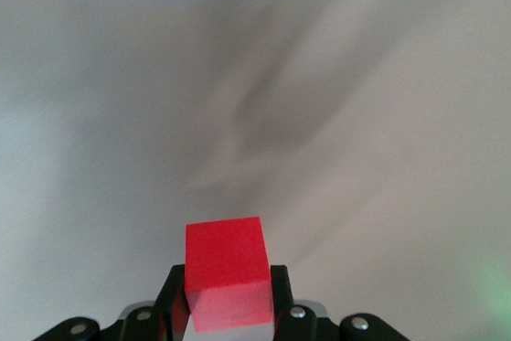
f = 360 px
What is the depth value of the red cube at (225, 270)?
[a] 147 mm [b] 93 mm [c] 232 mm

a

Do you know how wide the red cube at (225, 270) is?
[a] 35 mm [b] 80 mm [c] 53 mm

a

